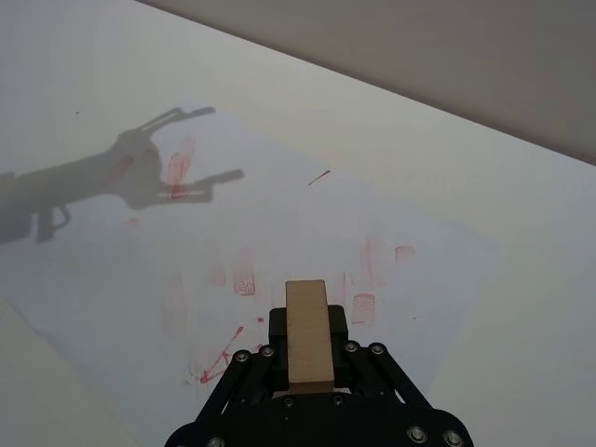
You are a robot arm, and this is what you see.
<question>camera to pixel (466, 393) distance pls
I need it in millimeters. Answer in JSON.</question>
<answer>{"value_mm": 183}</answer>
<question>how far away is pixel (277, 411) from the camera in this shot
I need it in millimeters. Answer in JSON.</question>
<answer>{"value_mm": 106}</answer>
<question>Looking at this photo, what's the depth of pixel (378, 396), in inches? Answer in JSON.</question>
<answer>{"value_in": 4.6}</answer>
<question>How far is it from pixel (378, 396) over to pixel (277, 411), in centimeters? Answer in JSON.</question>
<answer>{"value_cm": 3.3}</answer>
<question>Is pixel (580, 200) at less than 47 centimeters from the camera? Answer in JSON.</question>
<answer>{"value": true}</answer>
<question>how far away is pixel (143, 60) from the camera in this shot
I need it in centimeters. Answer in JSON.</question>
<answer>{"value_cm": 35.7}</answer>
